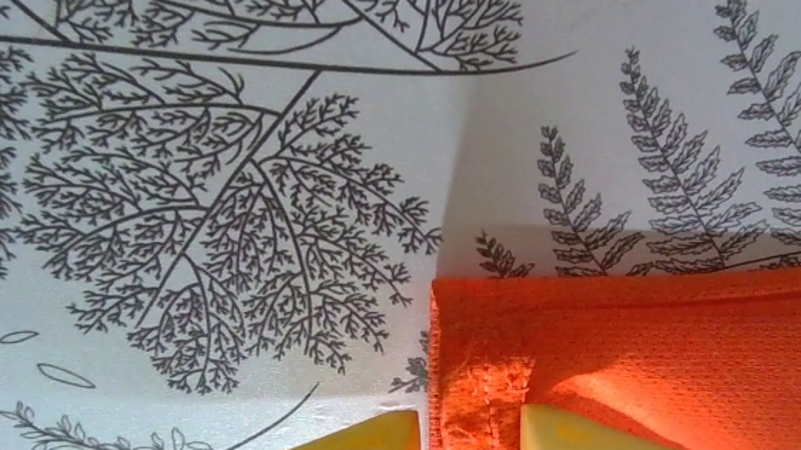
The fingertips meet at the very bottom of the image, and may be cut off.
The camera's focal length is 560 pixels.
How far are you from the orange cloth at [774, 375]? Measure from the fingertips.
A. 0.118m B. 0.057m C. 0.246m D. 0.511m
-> B
